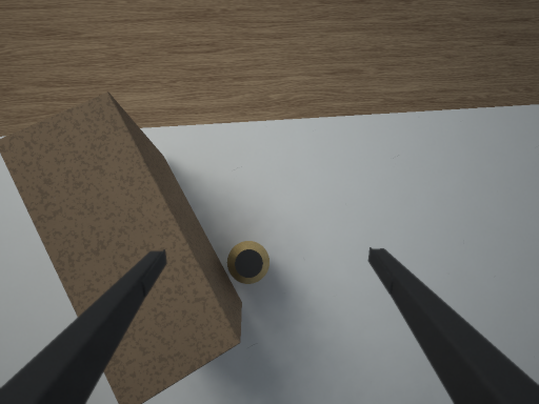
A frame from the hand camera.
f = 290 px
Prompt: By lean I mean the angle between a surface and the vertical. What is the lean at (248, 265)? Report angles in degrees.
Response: 90

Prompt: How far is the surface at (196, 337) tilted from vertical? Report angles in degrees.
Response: 90

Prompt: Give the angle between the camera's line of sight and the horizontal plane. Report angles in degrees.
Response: 80

